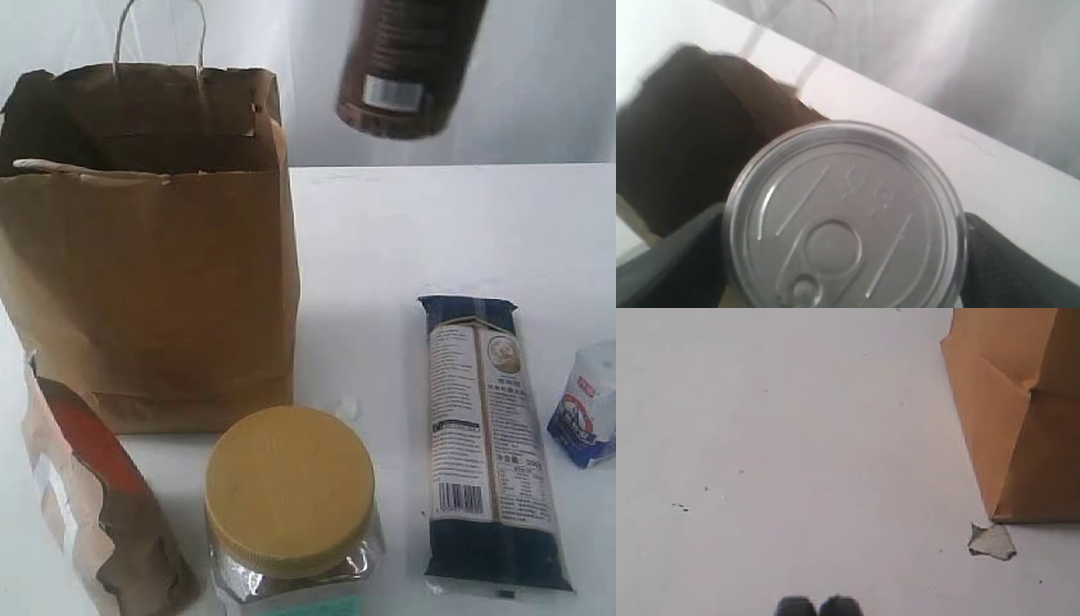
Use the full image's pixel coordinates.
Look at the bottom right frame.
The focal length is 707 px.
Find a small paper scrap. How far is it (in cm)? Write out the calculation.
Pixel: (992, 543)
Opposite edges: (969, 536), (1014, 544)
Apparent span = sqrt((1014 - 969)**2 + (544 - 536)**2) = 46 px
True span ~ 2.0 cm
Distance from the camera = focal length * true span / apparent span = 707 * 2.0 / 46 = 30.7 cm
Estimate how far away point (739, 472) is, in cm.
34.3
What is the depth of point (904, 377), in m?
0.41
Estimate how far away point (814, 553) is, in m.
0.30
